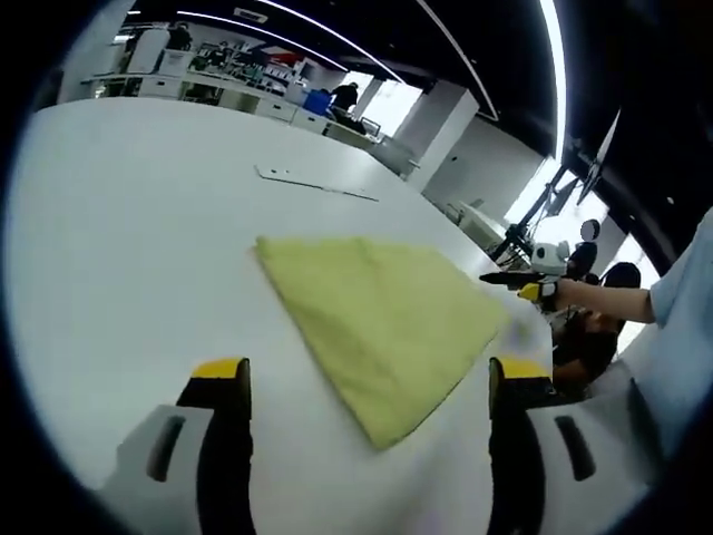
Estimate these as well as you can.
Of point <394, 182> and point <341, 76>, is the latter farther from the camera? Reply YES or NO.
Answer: YES.
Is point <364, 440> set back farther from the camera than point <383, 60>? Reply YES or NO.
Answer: NO.
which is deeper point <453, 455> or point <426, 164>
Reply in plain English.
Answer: Of point <453, 455> and point <426, 164>, the one farther from the camera is point <426, 164>.
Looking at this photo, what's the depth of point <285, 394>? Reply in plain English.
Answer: The depth at point <285, 394> is 124 millimetres.
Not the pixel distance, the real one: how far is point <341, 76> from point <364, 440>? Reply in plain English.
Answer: From point <341, 76> to point <364, 440> it is 8132 millimetres.
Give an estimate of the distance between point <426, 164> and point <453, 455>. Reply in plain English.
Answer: Straight-line distance, point <426, 164> to point <453, 455>: 4602 millimetres.
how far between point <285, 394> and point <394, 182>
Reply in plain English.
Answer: The vector from point <285, 394> to point <394, 182> has a length of 859 millimetres.
